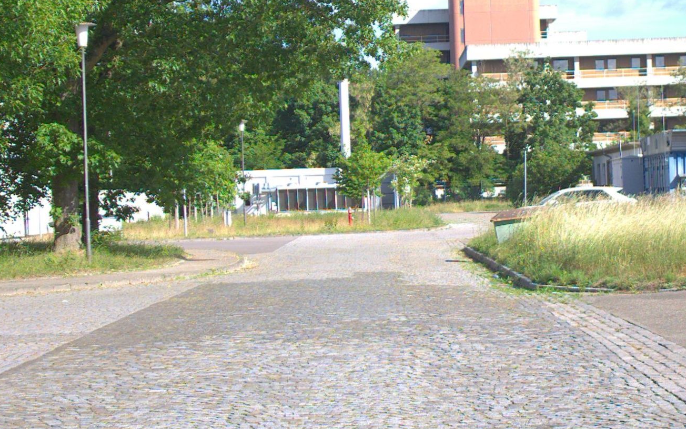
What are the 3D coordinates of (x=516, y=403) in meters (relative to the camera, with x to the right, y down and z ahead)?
(1.28, 1.38, 13.26)

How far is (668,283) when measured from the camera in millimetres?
27162

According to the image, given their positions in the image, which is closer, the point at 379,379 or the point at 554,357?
the point at 379,379

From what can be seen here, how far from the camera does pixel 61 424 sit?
40.5ft

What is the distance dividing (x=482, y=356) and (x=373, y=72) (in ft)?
88.6

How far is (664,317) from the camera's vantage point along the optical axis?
2173cm

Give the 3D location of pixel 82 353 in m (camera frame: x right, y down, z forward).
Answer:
(-2.67, 1.42, 18.49)

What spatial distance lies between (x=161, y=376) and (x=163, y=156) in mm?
34299

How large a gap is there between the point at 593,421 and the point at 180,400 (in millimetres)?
3306

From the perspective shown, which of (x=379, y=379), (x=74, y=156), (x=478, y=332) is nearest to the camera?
(x=379, y=379)

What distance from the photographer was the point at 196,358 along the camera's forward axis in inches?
682

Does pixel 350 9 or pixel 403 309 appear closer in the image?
pixel 403 309

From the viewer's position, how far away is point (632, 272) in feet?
92.2

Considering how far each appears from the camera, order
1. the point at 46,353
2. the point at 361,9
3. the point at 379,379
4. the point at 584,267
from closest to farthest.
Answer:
the point at 379,379
the point at 46,353
the point at 584,267
the point at 361,9

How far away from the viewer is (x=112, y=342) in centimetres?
1980

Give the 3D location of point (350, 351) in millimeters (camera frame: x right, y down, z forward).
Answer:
(69, 1353, 17975)

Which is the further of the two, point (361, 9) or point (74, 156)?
point (74, 156)

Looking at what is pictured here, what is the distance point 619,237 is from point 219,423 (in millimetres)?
18013

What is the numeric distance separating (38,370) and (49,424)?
4.30 metres

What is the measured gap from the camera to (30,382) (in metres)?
15.4

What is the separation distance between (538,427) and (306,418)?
1649mm

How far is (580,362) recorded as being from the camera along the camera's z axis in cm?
1629

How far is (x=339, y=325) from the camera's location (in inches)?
856
